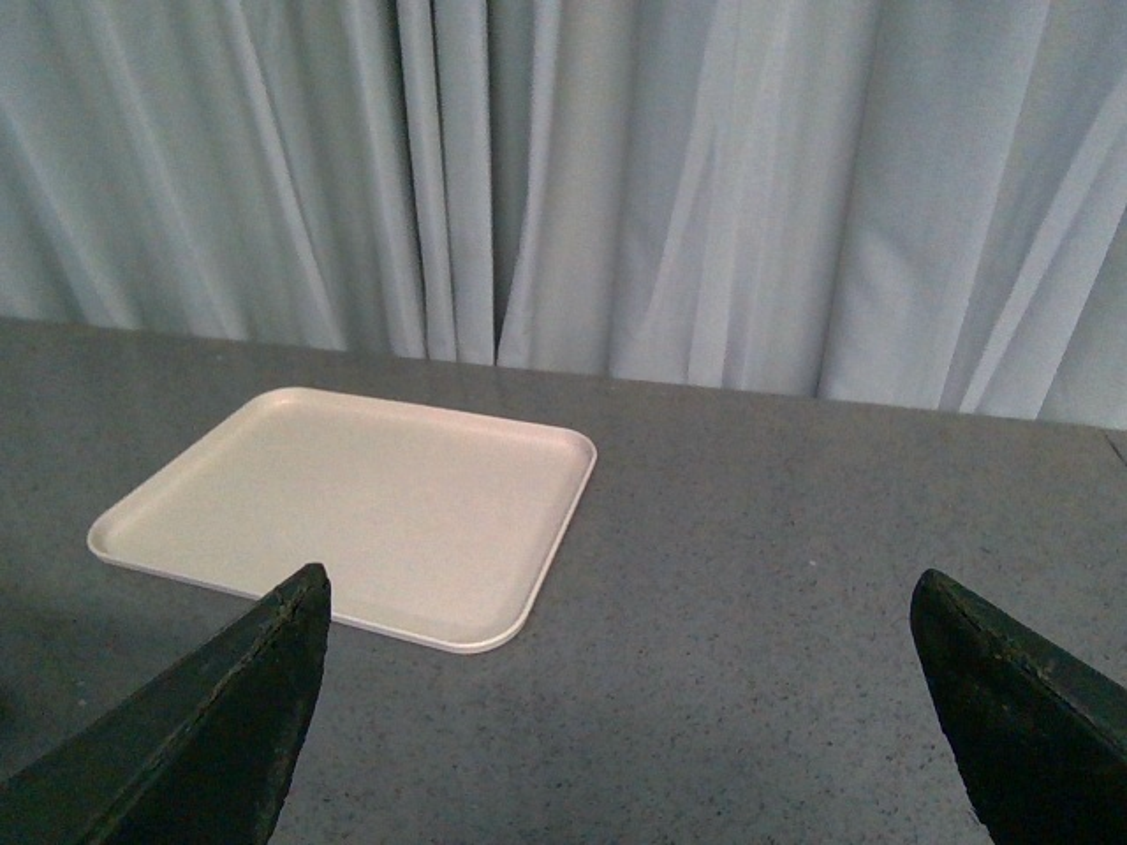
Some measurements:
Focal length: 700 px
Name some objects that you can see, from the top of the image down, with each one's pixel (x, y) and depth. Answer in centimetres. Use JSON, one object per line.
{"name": "white curtain", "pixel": [888, 201], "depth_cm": 51.1}
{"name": "beige plastic tray", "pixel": [439, 529], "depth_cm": 47.9}

